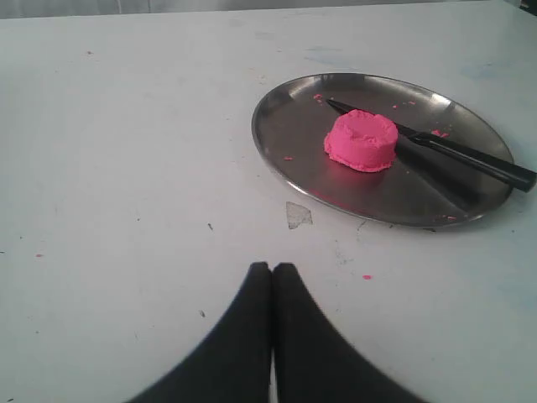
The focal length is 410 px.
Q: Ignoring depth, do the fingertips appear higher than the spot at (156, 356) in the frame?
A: yes
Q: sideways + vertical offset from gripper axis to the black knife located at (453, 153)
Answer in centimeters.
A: right: 17.1 cm; down: 3.8 cm
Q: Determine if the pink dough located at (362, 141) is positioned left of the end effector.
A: no
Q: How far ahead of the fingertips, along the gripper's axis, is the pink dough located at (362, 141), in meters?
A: about 0.253 m
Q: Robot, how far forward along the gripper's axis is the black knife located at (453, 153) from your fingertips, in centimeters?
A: about 27.0 cm
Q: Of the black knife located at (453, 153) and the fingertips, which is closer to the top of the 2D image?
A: the black knife located at (453, 153)
